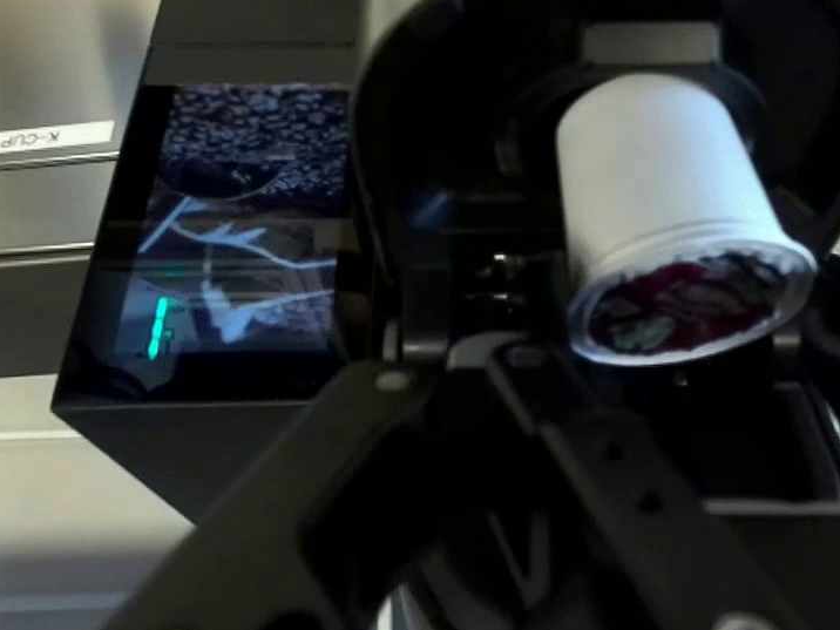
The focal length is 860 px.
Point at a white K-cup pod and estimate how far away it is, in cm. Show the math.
Pixel: (651, 167)
Endpoints: (676, 77), (696, 358)
Size in the image = sqrt((696 - 676)^2 + (358 - 77)^2) = 282 px
Real size: about 5.2 cm
Distance = focal length * real size / size in the image = 860 * 5.2 / 282 = 15.9 cm
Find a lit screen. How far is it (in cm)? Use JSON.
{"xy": [241, 178], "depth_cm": 26.0}
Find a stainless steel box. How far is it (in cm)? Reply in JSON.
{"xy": [7, 61], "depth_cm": 42.8}
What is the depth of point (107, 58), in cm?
42.3
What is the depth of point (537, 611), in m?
0.08
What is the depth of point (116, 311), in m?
0.23
